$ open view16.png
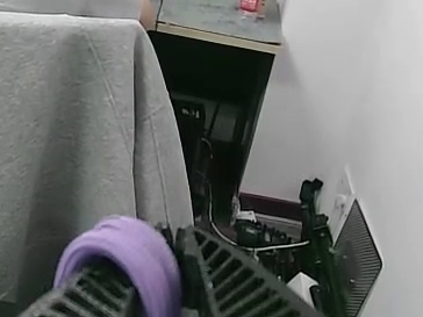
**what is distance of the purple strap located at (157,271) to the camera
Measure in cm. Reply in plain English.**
The estimated depth of the purple strap located at (157,271) from the camera is 11.4 centimeters.

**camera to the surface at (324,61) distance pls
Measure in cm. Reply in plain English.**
The surface at (324,61) lies at roughly 163.4 centimeters from the camera.

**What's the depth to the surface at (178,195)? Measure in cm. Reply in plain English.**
The surface at (178,195) is at a depth of 76.8 centimeters.

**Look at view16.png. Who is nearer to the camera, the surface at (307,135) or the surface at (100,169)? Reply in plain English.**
Between the surface at (307,135) and the surface at (100,169), the one more in the foreground is the surface at (100,169).

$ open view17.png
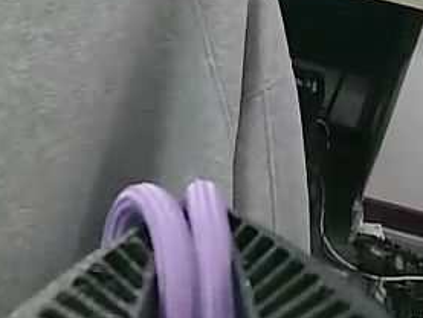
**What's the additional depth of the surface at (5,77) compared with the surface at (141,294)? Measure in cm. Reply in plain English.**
The camera's distance to the surface at (5,77) is greater than its distance to the surface at (141,294) by 47.8 centimeters.

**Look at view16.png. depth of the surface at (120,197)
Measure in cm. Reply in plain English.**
The camera's distance to the surface at (120,197) comes out to 70.8 centimeters.

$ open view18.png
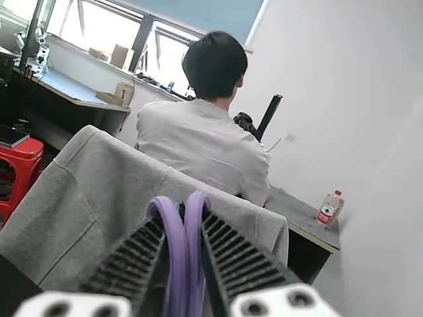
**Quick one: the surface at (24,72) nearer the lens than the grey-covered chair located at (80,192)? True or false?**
False.

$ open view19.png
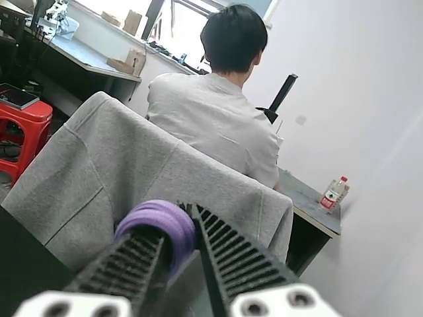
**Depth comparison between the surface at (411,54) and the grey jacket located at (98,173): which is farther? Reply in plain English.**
In this photo, of the surface at (411,54) and the grey jacket located at (98,173), the more distant one is the surface at (411,54).

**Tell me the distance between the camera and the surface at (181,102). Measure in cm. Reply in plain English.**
In camera coordinates, the surface at (181,102) has a depth of 75.7 centimeters.

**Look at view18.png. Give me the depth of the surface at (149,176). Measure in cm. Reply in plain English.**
The surface at (149,176) has a depth from the camera of 56.7 centimeters.

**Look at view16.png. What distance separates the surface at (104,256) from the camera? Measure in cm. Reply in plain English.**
The surface at (104,256) has a depth from the camera of 11.4 centimeters.

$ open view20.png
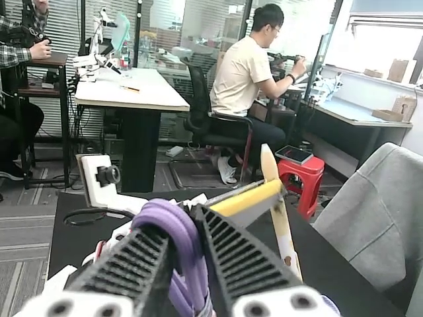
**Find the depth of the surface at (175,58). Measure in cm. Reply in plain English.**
The distance between the lens and the surface at (175,58) is 262.3 centimeters.

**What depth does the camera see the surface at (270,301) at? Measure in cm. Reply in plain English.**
From the lens, the surface at (270,301) is about 7.7 centimeters away.

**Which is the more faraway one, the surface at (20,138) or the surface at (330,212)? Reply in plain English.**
Between the surface at (20,138) and the surface at (330,212), the one lying at greater depth is the surface at (20,138).

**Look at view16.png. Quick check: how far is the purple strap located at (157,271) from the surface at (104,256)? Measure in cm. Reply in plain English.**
The actual distance between the purple strap located at (157,271) and the surface at (104,256) is close to 1.2 centimeters.

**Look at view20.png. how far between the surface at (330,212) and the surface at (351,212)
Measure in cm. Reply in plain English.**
The direct distance between the surface at (330,212) and the surface at (351,212) works out to 5.5 centimeters.

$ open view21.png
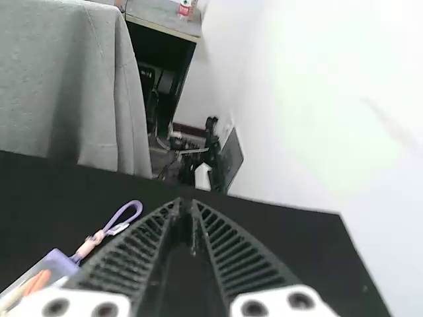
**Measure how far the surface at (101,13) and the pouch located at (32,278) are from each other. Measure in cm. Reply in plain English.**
The direct distance between the surface at (101,13) and the pouch located at (32,278) works out to 52.9 centimeters.

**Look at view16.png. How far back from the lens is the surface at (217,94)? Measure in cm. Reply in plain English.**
The camera's distance to the surface at (217,94) comes out to 174.9 centimeters.

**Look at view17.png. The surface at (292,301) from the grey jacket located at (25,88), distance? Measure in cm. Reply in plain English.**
The grey jacket located at (25,88) lies at a distance from the surface at (292,301) of about 52.6 centimeters.

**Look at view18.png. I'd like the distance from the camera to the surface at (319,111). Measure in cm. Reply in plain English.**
The surface at (319,111) lies at roughly 197.9 centimeters from the camera.

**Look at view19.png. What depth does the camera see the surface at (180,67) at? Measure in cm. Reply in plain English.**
The camera's distance to the surface at (180,67) comes out to 242.6 centimeters.

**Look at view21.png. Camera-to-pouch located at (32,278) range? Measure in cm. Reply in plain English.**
The camera sees the pouch located at (32,278) at a depth of 38.8 centimeters.

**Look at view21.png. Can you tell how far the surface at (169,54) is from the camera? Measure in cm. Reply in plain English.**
The surface at (169,54) has a depth from the camera of 167.8 centimeters.

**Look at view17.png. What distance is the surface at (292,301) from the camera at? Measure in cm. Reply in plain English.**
Looking through the camera, the surface at (292,301) is about 10.2 centimeters away.

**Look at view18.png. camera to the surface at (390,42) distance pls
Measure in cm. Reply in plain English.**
Measured from the camera, the surface at (390,42) is 181.7 centimeters away.

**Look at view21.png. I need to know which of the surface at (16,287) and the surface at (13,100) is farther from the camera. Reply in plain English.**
Seen from the camera, of the surface at (16,287) and the surface at (13,100) the further one is the surface at (13,100).

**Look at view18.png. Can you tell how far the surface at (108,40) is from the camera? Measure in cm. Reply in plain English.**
The camera depth at the surface at (108,40) is 267.5 centimeters.

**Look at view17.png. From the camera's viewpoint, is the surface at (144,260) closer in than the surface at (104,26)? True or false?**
True.

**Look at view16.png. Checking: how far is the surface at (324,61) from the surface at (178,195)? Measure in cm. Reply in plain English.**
As the crow flies, the surface at (324,61) to the surface at (178,195) is 102.1 centimeters.

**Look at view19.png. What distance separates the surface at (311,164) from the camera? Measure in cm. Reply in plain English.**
The distance between the lens and the surface at (311,164) is 197.3 centimeters.

